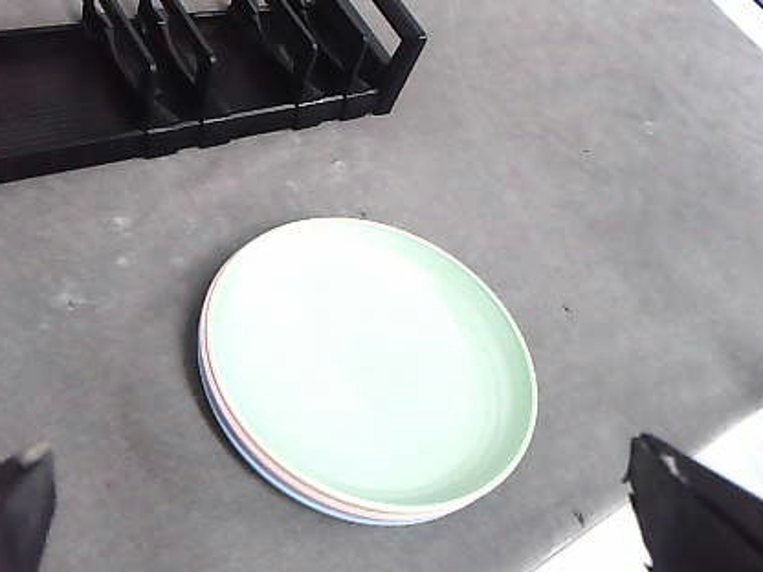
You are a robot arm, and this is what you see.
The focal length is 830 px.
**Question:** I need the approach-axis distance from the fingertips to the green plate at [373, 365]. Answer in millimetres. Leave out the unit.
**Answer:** 362

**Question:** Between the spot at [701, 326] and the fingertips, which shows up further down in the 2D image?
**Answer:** the fingertips

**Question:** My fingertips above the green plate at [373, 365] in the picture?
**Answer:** no

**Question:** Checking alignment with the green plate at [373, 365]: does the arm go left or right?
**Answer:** right

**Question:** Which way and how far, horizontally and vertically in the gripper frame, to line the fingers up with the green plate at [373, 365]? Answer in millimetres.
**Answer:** right 17, down 171

